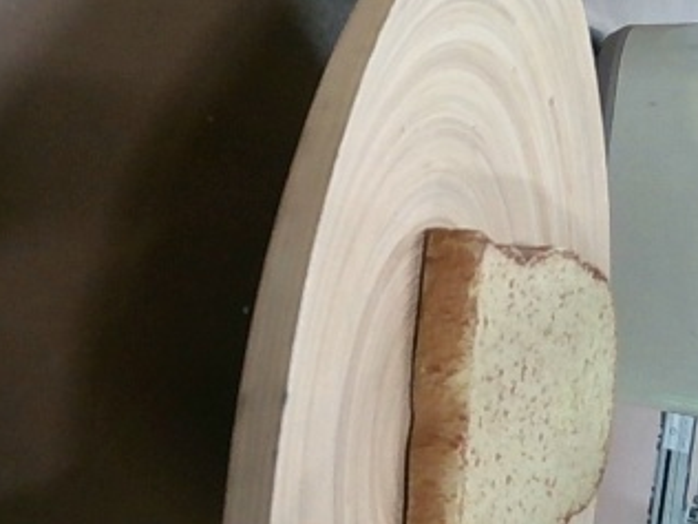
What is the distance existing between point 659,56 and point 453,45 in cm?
34.5

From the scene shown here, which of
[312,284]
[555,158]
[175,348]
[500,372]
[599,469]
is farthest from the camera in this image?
[599,469]

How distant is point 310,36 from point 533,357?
0.398 ft

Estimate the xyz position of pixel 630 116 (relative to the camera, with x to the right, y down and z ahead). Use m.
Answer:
(0.171, -0.088, 0.537)

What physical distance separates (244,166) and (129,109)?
1.82 inches

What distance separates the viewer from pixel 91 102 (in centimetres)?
17.4

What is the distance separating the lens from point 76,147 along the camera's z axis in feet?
0.561

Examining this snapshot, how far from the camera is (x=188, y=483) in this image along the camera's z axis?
21.5 centimetres

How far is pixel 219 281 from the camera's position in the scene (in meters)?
0.219

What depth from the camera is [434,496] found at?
0.245m

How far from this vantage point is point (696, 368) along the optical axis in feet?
1.762

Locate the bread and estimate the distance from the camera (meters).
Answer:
[520,412], 0.272 meters

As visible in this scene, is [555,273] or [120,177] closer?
[120,177]

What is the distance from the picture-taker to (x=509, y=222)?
29.7 centimetres

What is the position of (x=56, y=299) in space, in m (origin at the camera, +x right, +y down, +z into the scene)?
(-0.059, 0.008, 0.170)

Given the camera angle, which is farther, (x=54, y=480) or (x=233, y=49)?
(x=233, y=49)

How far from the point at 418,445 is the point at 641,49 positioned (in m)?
0.379

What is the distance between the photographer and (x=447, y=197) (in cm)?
25.6
